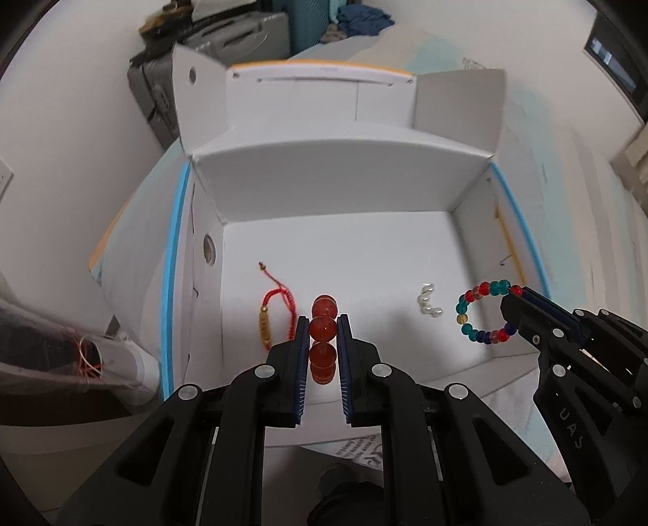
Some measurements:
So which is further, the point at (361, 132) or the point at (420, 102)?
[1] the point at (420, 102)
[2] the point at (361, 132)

[1] the point at (420, 102)

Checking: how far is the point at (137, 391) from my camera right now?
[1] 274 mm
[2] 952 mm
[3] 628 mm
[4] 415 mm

[3] 628 mm

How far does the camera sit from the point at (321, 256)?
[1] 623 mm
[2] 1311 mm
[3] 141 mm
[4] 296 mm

[4] 296 mm

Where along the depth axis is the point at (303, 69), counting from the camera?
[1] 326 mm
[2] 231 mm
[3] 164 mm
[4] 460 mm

[1] 326 mm

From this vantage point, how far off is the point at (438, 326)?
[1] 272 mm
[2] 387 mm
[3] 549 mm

[1] 272 mm

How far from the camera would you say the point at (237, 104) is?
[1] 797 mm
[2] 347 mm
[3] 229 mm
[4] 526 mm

[2] 347 mm

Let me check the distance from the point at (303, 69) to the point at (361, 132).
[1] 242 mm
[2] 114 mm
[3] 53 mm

[1] 242 mm

